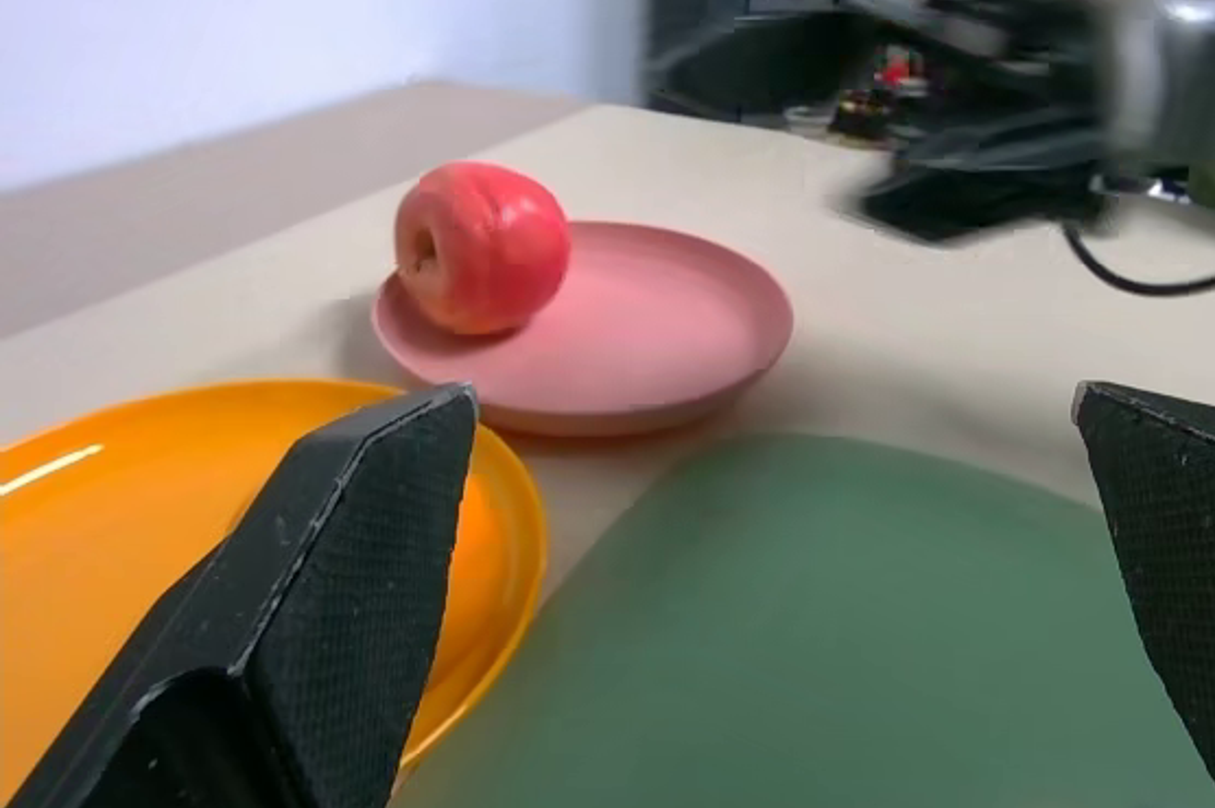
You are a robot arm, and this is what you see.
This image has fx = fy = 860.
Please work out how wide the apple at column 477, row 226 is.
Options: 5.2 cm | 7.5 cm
7.5 cm
